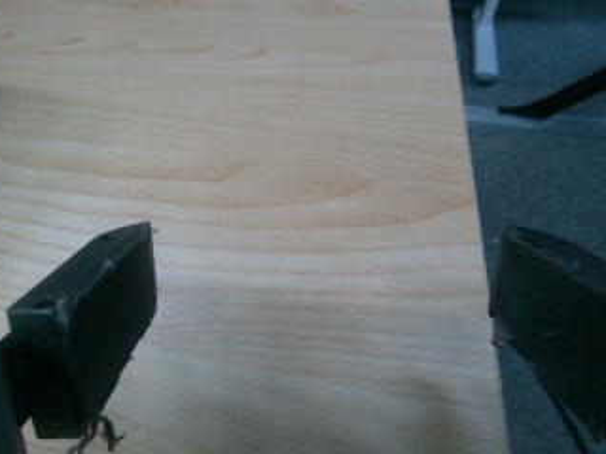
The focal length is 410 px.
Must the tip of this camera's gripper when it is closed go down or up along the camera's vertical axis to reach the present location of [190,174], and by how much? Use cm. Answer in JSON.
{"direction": "up", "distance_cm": 2.8}

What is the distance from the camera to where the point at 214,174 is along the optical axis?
0.17 m

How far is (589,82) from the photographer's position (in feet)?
3.53

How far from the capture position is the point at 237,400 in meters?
0.11

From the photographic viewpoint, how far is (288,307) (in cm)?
13.0

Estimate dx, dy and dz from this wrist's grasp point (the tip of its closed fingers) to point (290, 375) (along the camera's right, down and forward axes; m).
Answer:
(-0.006, 0.036, 0.004)

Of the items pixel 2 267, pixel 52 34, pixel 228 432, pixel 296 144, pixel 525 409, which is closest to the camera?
pixel 228 432

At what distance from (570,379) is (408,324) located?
0.06m

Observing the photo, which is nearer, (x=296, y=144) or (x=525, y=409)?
(x=296, y=144)

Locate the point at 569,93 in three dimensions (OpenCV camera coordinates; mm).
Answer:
(693, -349, 1105)

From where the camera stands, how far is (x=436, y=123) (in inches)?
7.68

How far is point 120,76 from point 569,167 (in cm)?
113.3

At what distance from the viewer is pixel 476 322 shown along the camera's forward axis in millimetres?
129

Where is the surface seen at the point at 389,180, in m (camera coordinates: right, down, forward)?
(0.035, -0.019, 0.169)

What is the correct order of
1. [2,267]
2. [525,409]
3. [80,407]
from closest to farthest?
[80,407] < [2,267] < [525,409]

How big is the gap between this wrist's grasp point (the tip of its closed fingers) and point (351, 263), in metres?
0.03

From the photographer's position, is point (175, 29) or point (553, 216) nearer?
point (175, 29)

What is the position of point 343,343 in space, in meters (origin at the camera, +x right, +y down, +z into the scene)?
(0.012, 0.035, 0.123)

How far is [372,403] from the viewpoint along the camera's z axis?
0.11 metres

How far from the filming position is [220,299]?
5.19 inches

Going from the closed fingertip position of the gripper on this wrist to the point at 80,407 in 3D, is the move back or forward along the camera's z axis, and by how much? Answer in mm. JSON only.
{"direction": "back", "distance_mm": 50}

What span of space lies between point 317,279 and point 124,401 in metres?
0.07

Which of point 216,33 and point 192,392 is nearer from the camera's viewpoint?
point 192,392

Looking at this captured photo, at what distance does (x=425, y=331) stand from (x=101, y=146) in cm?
15.5

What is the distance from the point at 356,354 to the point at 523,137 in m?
1.20

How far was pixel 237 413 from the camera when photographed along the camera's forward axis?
0.11 metres

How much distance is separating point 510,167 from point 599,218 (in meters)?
0.22
